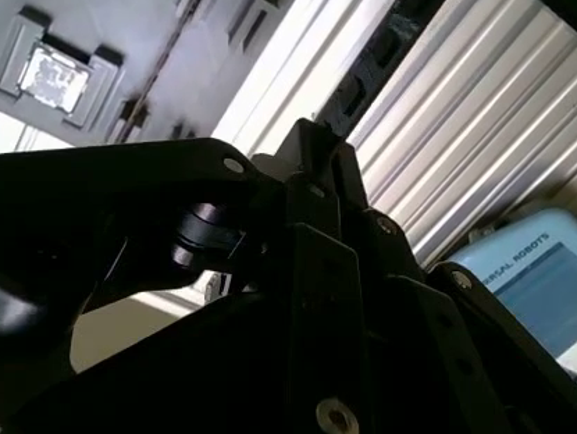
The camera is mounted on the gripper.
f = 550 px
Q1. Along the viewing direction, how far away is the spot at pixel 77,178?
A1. 0.087m

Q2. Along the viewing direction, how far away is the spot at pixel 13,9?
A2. 0.318m

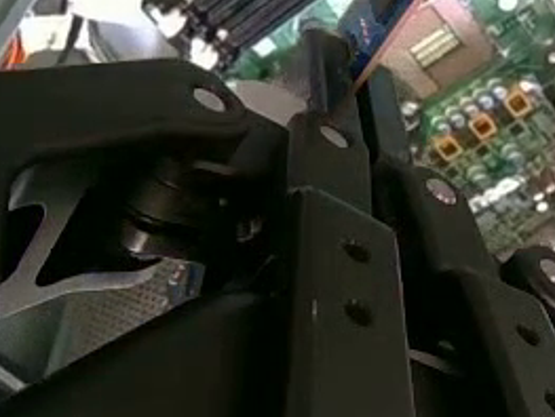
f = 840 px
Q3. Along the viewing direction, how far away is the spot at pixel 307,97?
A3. 0.137m

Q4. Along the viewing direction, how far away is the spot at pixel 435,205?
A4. 0.120m

